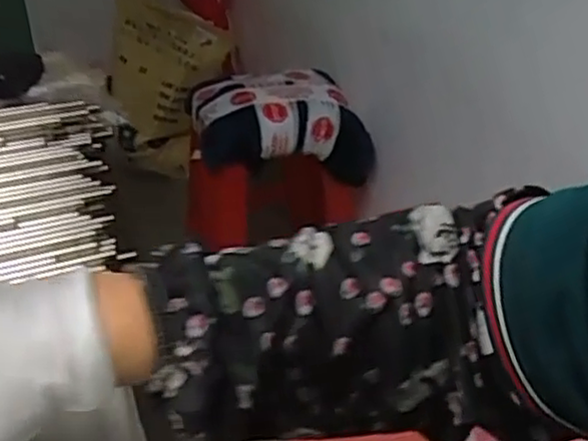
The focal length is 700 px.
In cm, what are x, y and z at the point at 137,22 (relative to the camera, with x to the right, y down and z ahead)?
(-40.8, -51.7, 182.9)

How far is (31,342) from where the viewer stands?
0.785 feet

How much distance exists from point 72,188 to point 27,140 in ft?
0.25

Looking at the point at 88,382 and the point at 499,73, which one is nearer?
the point at 88,382

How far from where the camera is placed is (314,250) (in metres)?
0.29

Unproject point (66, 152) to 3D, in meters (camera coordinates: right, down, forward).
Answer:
(-0.177, -0.053, 0.547)

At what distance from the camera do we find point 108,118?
716 millimetres

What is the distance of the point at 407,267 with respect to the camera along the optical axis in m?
0.29

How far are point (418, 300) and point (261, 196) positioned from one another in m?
1.19

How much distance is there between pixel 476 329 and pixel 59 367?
0.17 m

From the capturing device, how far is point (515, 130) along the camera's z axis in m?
1.37

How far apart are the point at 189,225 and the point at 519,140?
2.541ft

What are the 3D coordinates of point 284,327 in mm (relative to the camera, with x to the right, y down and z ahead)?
(-3, 42, 273)

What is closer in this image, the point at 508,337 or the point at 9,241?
the point at 508,337

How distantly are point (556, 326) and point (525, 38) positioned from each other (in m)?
0.98

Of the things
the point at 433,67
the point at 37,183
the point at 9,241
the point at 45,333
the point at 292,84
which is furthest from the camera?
the point at 292,84

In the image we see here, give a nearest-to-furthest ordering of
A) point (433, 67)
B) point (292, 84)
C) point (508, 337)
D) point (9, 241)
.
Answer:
point (508, 337) → point (9, 241) → point (433, 67) → point (292, 84)

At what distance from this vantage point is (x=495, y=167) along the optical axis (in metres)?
1.47

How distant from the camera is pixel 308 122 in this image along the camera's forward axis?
1.37 meters

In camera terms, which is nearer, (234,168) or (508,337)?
(508,337)

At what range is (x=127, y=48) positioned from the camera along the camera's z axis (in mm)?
1856

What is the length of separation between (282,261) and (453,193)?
1.25 meters

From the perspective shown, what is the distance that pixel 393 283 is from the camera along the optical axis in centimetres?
28.3
